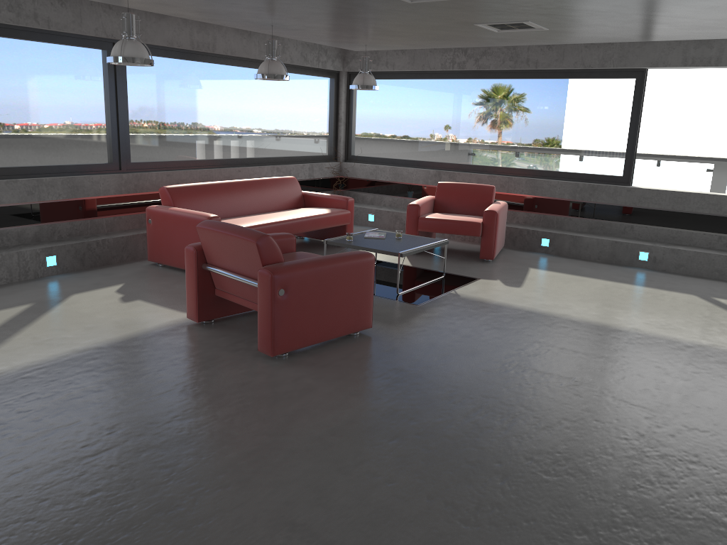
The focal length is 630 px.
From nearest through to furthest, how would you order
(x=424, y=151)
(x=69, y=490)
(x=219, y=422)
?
(x=69, y=490)
(x=219, y=422)
(x=424, y=151)

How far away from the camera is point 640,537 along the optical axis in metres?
2.69

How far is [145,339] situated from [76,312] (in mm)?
985

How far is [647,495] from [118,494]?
247cm

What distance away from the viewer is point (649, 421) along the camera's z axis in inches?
148

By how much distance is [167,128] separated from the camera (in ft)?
26.1

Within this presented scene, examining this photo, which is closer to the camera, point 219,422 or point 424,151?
point 219,422

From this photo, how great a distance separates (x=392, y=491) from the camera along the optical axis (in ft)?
9.69

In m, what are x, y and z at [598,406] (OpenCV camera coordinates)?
(1.47, 0.84, 3.95)

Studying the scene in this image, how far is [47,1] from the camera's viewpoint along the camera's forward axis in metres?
6.34

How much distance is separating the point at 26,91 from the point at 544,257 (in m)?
6.39

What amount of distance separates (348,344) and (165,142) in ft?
14.8

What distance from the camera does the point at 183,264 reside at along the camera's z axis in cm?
678

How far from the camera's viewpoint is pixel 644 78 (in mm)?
8033

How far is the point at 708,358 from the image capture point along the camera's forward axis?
4.87 m

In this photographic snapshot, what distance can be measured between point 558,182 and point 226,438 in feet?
22.1

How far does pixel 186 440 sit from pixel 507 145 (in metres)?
7.24

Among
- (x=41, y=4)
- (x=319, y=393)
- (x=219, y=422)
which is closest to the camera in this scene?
(x=219, y=422)

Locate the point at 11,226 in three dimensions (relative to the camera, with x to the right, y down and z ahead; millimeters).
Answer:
(-3586, -467, 6418)

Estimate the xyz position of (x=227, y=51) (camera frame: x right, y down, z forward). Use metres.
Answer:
(-1.81, -2.94, 8.36)

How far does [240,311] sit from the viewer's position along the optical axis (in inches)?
212

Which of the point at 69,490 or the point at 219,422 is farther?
the point at 219,422
